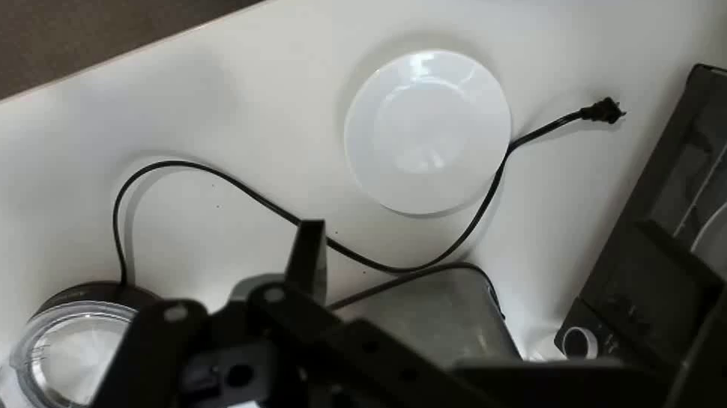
distance between point 518,206 and point 647,3 (cm): 24.4
point 648,346 depth (from camera) (cm): 53.4
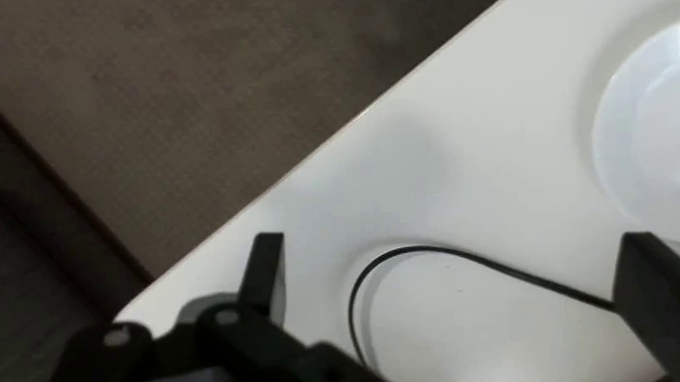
distance between point 510,324 and point 636,113 (cm): 19.9
point 510,324 depth (from camera) (cm): 52.7
